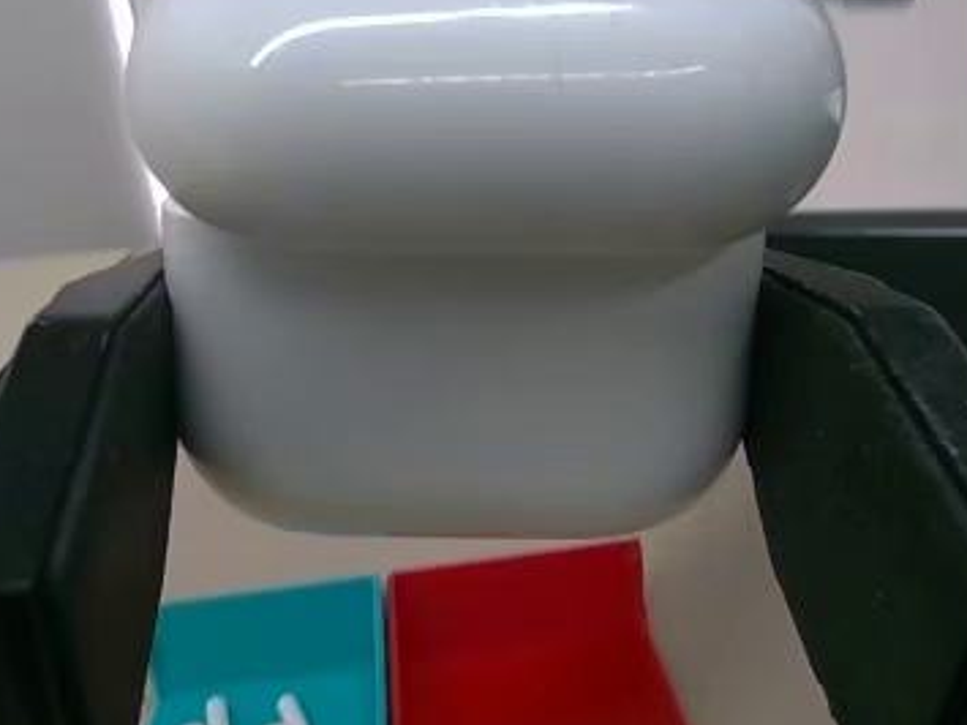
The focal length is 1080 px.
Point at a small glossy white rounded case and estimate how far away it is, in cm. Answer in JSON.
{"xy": [478, 192], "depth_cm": 7.4}
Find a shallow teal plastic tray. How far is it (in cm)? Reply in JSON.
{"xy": [309, 641], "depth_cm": 30.8}
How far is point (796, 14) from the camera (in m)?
0.072
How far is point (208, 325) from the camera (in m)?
0.090
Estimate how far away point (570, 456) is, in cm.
8.8
